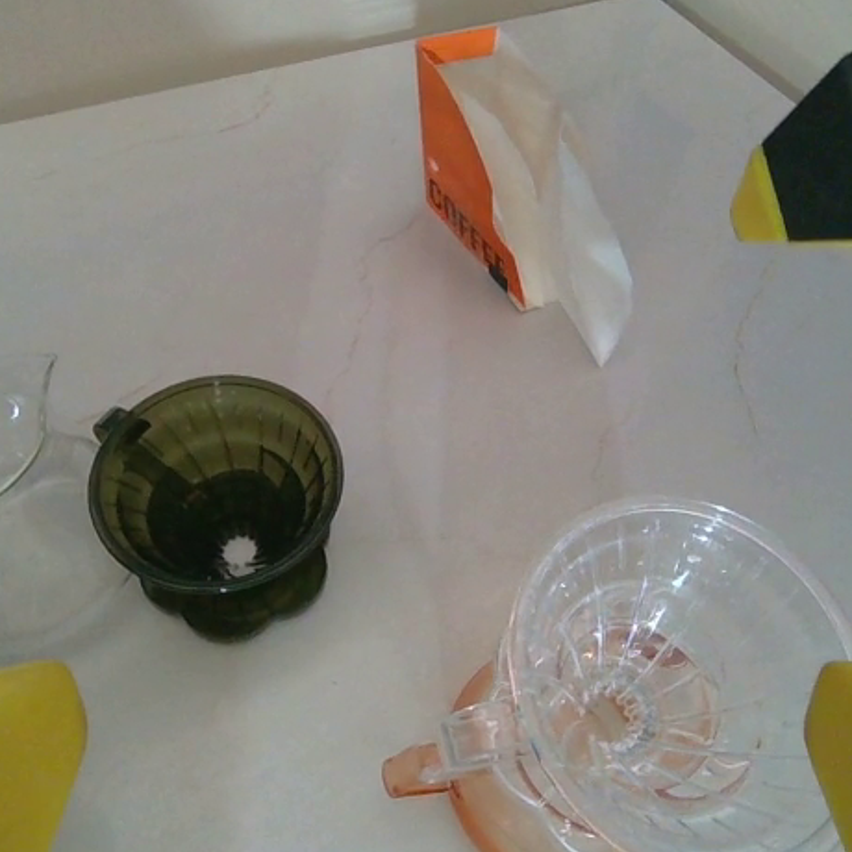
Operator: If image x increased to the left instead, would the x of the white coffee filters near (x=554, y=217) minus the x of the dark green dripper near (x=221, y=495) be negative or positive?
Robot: negative
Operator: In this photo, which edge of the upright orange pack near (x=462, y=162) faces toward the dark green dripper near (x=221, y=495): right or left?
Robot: left
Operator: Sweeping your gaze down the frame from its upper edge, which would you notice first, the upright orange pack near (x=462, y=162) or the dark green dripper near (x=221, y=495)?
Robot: the upright orange pack
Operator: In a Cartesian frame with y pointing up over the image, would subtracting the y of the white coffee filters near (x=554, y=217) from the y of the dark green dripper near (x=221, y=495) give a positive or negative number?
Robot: negative
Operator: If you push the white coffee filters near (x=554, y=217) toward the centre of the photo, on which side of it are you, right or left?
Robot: right
